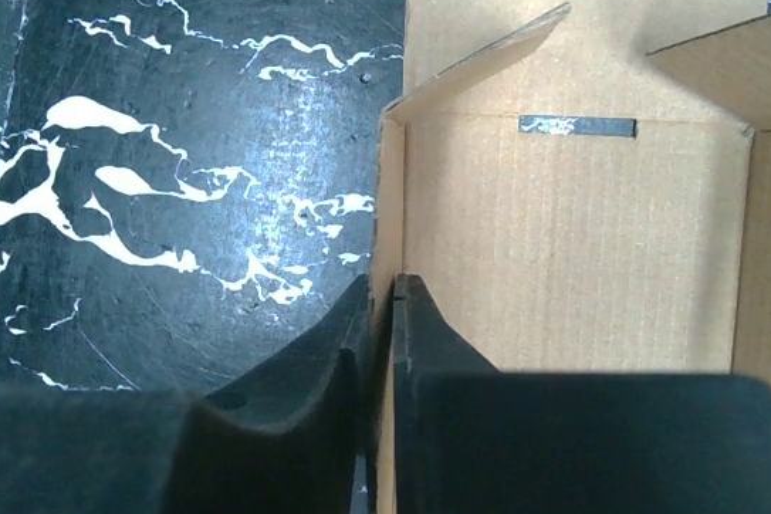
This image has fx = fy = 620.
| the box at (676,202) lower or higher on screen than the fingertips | higher |
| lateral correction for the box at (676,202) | right |
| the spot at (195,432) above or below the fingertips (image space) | below |
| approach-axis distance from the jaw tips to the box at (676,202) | 2.1 cm |
